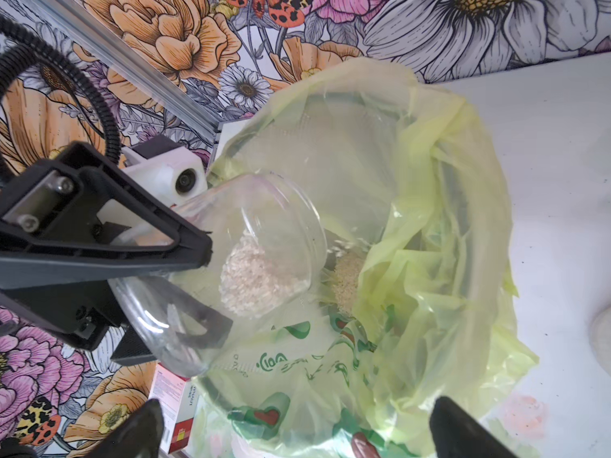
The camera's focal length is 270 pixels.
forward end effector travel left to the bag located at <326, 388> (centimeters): 5
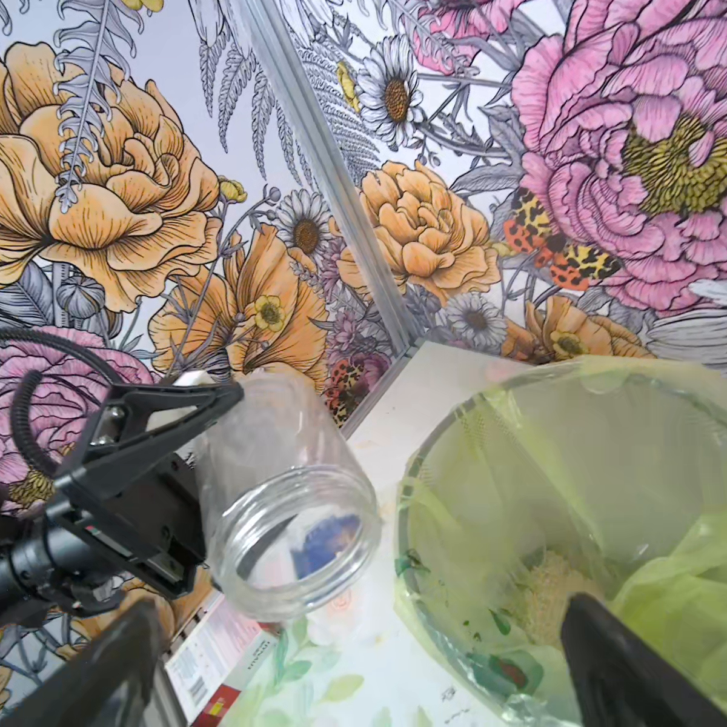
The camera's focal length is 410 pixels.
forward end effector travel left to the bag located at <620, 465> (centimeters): 19
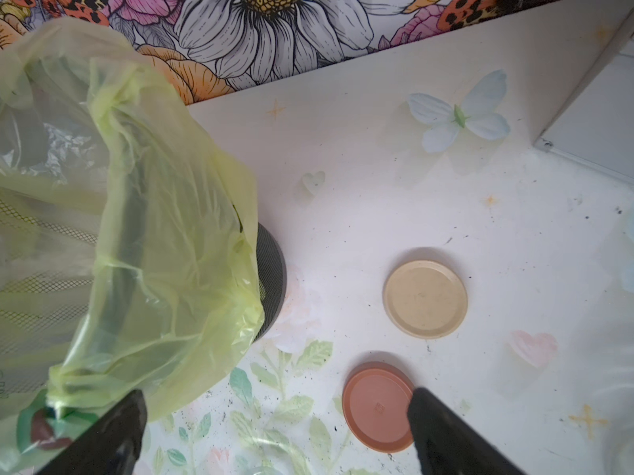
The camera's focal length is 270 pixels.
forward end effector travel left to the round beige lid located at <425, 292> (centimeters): 18
